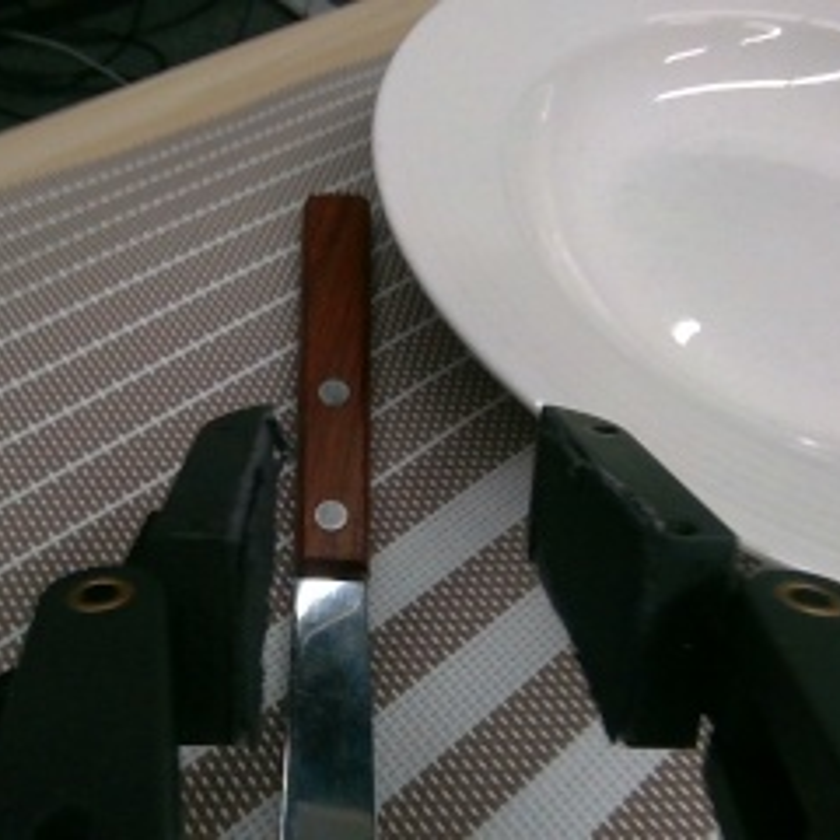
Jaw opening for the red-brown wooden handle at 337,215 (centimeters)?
Just about 1.4 centimeters.
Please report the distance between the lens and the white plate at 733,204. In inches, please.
It's 7.7 inches away.
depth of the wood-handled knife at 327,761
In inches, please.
I'd say 4.6 inches.
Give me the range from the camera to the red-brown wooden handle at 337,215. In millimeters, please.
Estimated at 178 millimeters.
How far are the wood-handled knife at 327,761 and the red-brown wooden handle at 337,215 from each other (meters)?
I get 0.118 meters.
